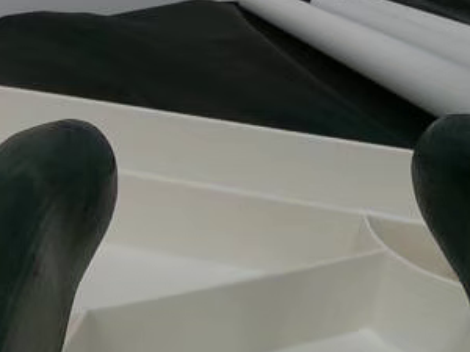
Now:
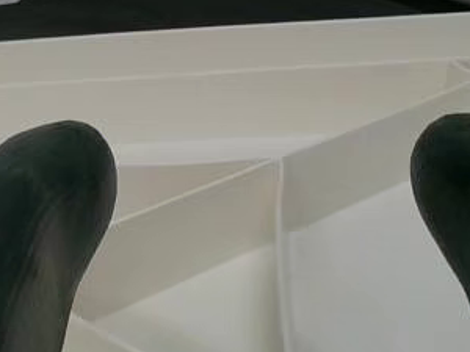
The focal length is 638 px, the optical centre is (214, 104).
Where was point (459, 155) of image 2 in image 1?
on the gripper
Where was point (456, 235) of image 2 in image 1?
on the gripper
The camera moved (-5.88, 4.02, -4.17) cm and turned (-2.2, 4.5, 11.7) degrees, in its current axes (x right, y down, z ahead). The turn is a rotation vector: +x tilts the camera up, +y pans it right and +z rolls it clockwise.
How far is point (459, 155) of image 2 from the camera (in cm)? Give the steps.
Same point in image 1: it moves with the camera, so can't triangulate
Depth: about 8.9 cm
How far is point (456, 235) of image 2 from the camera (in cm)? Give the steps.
Same point in image 1: it moves with the camera, so can't triangulate
Depth: about 9.0 cm
